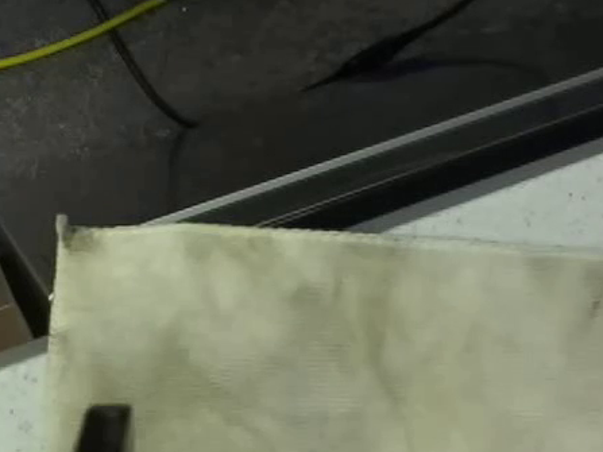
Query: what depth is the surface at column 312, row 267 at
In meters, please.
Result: The surface at column 312, row 267 sits about 0.365 m away.
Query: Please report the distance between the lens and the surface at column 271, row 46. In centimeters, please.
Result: 122.7 cm.
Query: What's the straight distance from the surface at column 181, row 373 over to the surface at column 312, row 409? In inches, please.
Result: The distance is about 2.1 in.
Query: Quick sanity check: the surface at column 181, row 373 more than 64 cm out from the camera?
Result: No.
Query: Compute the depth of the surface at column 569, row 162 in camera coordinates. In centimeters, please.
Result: About 40.4 cm from the camera.
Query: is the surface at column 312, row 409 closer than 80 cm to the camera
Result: Yes.
